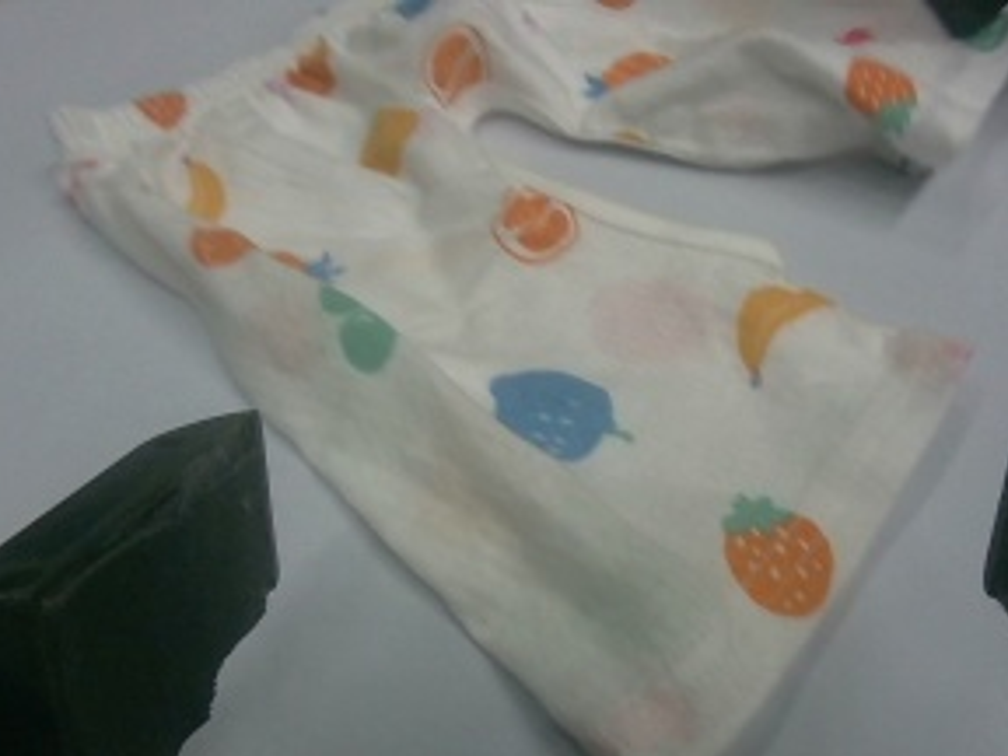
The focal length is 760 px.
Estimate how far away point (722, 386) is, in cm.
19.7
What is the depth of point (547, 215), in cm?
22.8
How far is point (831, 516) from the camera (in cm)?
17.1
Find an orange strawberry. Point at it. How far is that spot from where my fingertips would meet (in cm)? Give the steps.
Where the fingertips would meet: at (624, 471), depth ≈ 11.4 cm
Orange strawberry: at (778, 558), depth ≈ 16.3 cm
Ahead = object depth - fingertip depth = 16.3 - 11.4 = 4.9 cm
Right of the fingertips ≈ 3.7 cm
Down from the fingertips ≈ 2.2 cm
Total distance = sqrt(ahead^2 + right^2 + down^2) = sqrt(4.9^2 + 3.7^2 + 2.2^2) = 6.5 cm
